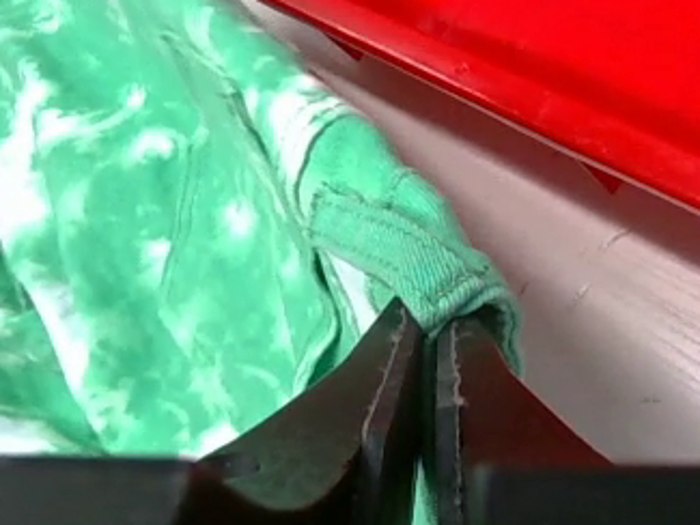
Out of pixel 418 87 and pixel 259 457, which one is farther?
pixel 418 87

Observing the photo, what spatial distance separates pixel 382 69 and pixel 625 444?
20.0 centimetres

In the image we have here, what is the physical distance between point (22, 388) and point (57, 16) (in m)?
0.179

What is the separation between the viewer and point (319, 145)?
211 millimetres

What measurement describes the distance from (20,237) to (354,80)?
166mm

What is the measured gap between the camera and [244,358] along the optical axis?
32.4cm

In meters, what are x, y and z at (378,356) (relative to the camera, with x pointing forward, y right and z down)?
(0.115, 0.004, 0.013)

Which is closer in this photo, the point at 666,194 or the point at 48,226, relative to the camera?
the point at 666,194

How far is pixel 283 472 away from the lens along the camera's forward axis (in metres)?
0.077

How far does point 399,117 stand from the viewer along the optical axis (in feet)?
1.202

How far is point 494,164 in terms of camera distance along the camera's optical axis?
1.085 ft

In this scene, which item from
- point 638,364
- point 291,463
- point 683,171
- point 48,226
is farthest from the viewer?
point 48,226

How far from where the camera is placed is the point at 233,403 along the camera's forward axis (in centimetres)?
32.5

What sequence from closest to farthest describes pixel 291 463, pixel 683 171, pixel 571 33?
pixel 291 463 < pixel 683 171 < pixel 571 33

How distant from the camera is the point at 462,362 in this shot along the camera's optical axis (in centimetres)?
10.9

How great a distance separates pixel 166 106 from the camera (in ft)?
1.216

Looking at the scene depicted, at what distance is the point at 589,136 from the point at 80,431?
246mm

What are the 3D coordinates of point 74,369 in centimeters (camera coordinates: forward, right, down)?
(35.8, -10.9, 4.2)

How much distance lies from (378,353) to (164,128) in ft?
0.904

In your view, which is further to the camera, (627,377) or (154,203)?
(154,203)

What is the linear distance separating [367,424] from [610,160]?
151 mm

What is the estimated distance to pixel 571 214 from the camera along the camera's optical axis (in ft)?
0.996

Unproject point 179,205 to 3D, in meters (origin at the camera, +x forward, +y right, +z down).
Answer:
(0.358, -0.068, -0.024)
